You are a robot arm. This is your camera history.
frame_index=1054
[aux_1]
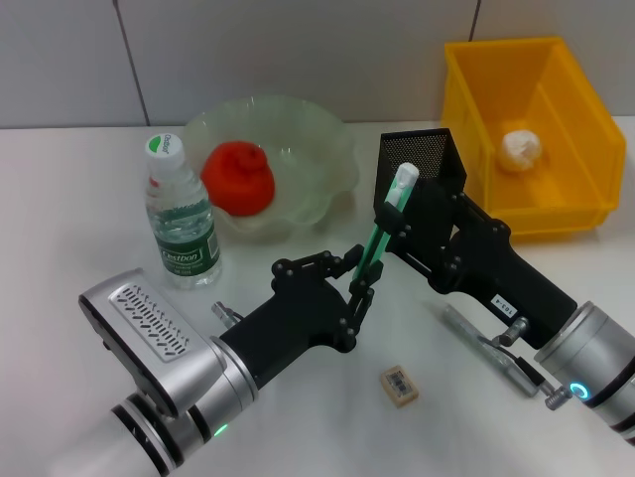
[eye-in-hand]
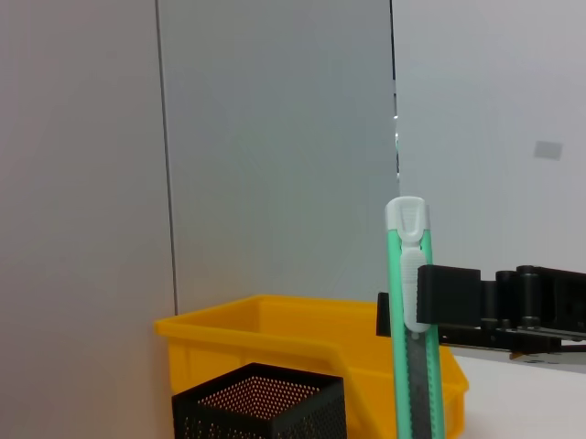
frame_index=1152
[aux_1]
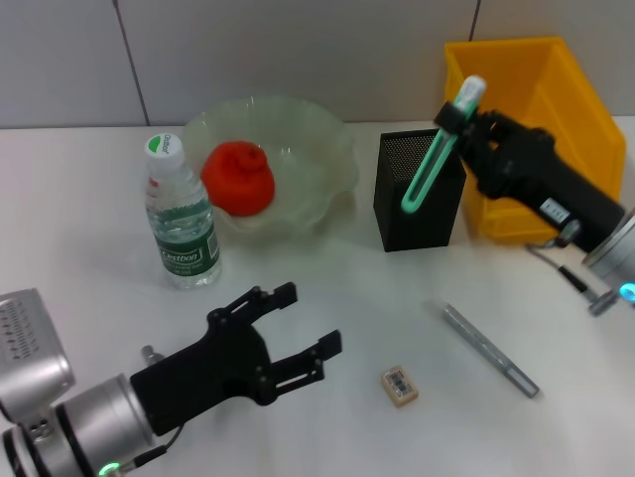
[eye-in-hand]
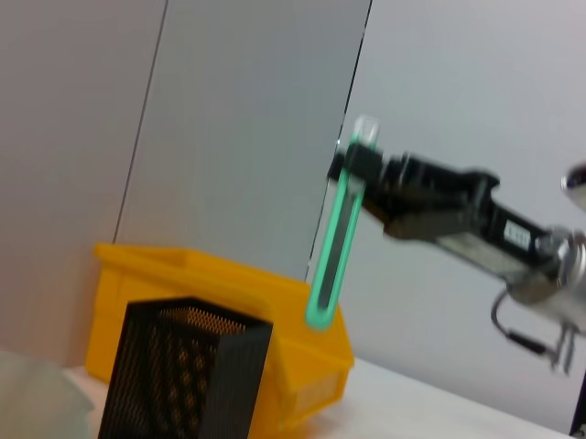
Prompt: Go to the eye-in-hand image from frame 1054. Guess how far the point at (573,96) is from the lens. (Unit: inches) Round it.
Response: 26 in.

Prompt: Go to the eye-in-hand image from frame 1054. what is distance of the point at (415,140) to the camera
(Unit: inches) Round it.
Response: 30 in.

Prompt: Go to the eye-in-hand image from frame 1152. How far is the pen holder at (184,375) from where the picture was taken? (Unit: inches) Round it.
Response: 13 in.

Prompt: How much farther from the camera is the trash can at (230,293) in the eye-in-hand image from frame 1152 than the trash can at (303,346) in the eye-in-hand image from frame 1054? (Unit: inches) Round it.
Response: 2 in.

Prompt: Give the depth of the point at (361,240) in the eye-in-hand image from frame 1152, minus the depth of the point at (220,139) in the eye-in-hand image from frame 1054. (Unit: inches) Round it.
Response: 12 in.

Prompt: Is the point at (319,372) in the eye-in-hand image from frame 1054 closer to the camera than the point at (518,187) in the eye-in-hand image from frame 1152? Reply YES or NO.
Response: YES.

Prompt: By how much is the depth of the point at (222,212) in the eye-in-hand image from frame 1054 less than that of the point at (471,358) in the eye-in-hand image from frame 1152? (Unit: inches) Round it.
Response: 9 in.

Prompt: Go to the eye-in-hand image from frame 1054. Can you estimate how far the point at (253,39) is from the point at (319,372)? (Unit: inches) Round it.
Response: 14 in.

